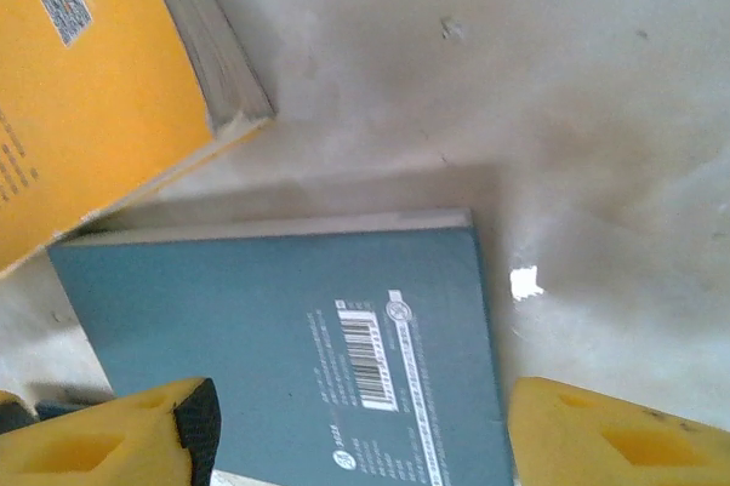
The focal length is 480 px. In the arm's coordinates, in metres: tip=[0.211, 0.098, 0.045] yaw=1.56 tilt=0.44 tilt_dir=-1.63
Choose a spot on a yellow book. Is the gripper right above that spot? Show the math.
Yellow book: pixel (69, 83)
Where the gripper would land: (405, 332)
Offset right in the image ≈ -0.090 m
Offset up in the image ≈ 0.053 m
Image right, in the arm's axes = (cos(yaw), sin(yaw)) = (cos(1.56), sin(1.56)) = (0.011, 1.000)
Image up, in the arm's axes = (-sin(yaw), cos(yaw)) = (-1.000, 0.011)
Move = offset right × image right + offset up × image up = -0.090 × (0.011, 1.000) + 0.053 × (-1.000, 0.011) = (-0.054, -0.089) m
New position = tip + move = (0.211, 0.098) + (-0.054, -0.089) = (0.157, 0.009) m
Length of the move = √((-0.054)² + (-0.089)²) = 0.104 m
Lined up (within 0.02 m)? 0.104 ≥ 0.02, so no
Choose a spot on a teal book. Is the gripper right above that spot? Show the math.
Teal book: pixel (275, 349)
Where the gripper would land: (405, 332)
Offset right in the image ≈ -0.038 m
Offset up in the image ≈ -0.018 m
Image right, in the arm's axes = (cos(yaw), sin(yaw)) = (cos(1.56), sin(1.56)) = (0.011, 1.000)
Image up, in the arm's axes = (-sin(yaw), cos(yaw)) = (-1.000, 0.011)
Move = offset right × image right + offset up × image up = -0.038 × (0.011, 1.000) + (-0.018) × (-1.000, 0.011) = (0.018, -0.038) m
New position = tip + move = (0.211, 0.098) + (0.018, -0.038) = (0.229, 0.060) m
Length of the move = √(0.018² + (-0.038)²) = 0.042 m
Lined up (within 0.02 m)? 0.042 ≥ 0.02, so no
